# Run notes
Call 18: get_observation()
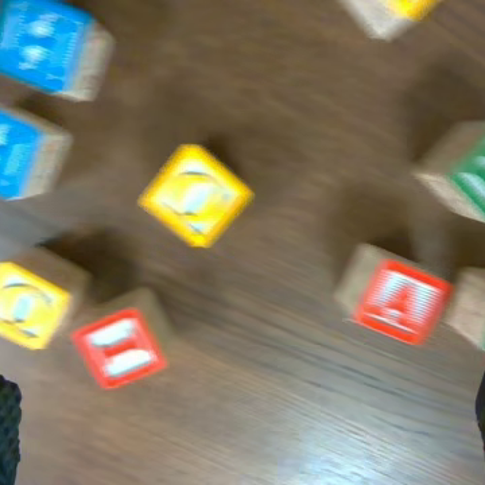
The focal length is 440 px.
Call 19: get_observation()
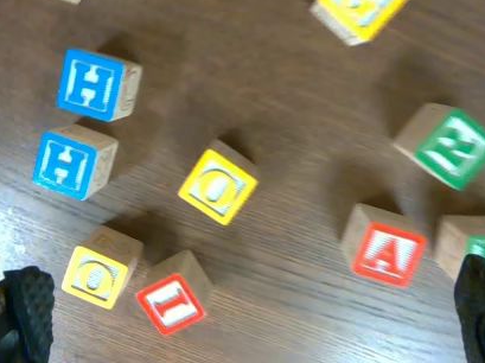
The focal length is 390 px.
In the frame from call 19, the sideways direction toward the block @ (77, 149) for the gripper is left.
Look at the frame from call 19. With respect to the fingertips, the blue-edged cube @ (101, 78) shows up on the left side of the frame.
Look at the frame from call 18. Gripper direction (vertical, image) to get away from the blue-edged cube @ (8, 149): down.
